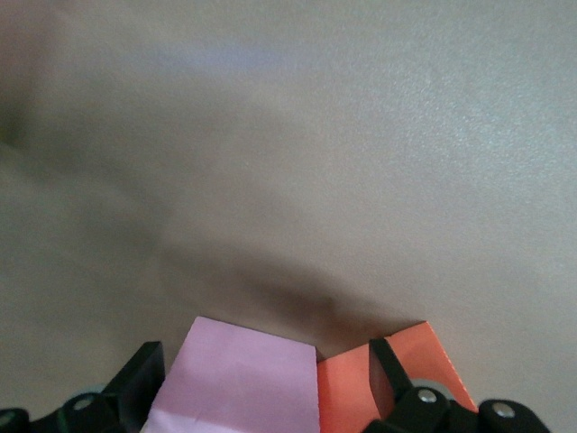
Q: What distance is the orange block at x=347, y=406 from the camera at, in mm? Return JSON.
A: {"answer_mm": 149}
Q: What distance is the purple block at x=237, y=379 from the camera at, in mm? Return JSON.
A: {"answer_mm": 141}
Q: You're looking through the wrist camera. How would you move to aim straight at the purple block at x=237, y=379, in mm? Return JSON. Positive means left and up.
A: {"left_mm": 11, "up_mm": -3}
Q: Would the gripper have to move left or right to meet the orange block at x=347, y=406? Return JSON.
A: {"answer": "right"}
Q: Should the gripper go up or down in the onboard camera view so it's aimed squarely at the orange block at x=347, y=406? Return JSON.
A: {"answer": "down"}
